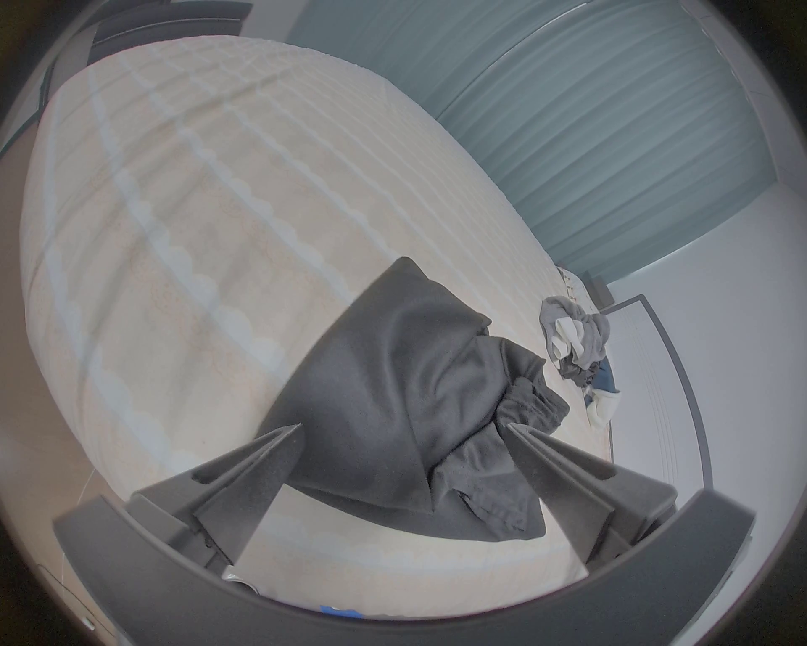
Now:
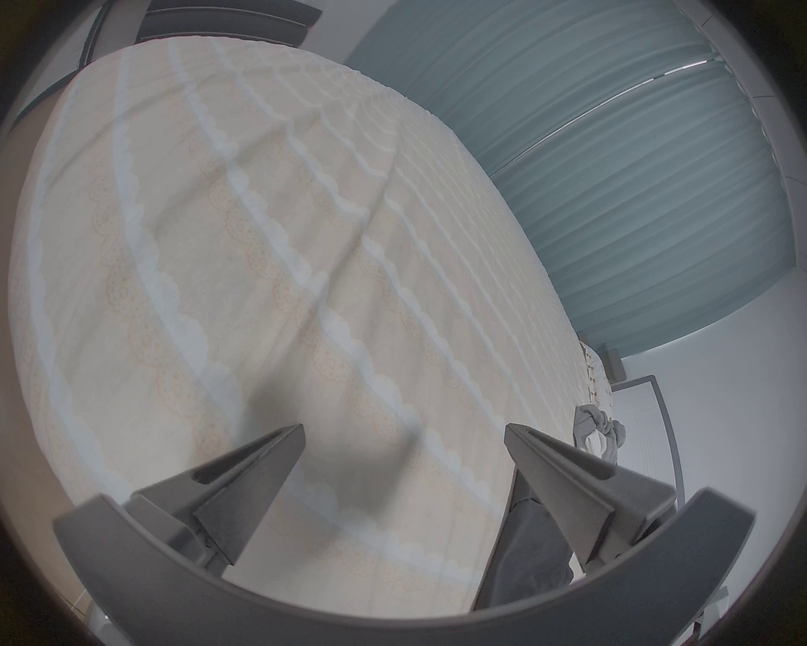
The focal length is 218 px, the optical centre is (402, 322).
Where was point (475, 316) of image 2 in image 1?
[336, 146]
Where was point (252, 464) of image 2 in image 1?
on the gripper
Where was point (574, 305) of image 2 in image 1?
[548, 233]
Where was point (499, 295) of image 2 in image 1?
[389, 153]
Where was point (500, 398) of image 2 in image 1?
[363, 199]
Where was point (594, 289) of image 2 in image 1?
[565, 213]
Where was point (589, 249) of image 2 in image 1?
[552, 172]
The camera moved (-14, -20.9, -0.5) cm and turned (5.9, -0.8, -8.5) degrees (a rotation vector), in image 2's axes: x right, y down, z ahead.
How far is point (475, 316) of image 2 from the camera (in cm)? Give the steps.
Match in image 1: (336, 146)
Lens distortion: too large to triangulate
Estimated depth ≈ 26.2 cm
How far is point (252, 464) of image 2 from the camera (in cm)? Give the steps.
Match in image 1: it moves with the camera, so can't triangulate
Estimated depth ≈ 5.3 cm
